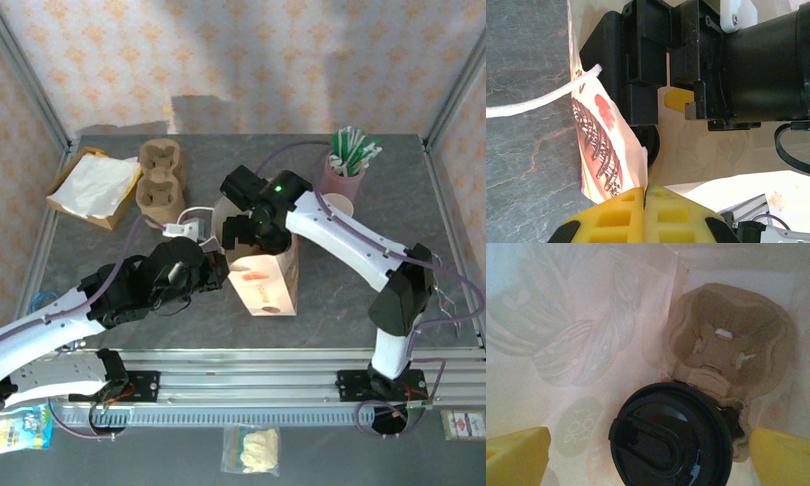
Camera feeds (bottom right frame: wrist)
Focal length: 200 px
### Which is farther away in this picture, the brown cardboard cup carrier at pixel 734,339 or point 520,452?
The brown cardboard cup carrier at pixel 734,339

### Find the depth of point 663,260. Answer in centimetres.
23.8 cm

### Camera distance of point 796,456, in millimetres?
66 mm

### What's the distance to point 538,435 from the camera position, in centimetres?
8.4 cm

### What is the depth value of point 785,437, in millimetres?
80 mm

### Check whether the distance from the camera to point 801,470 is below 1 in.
No

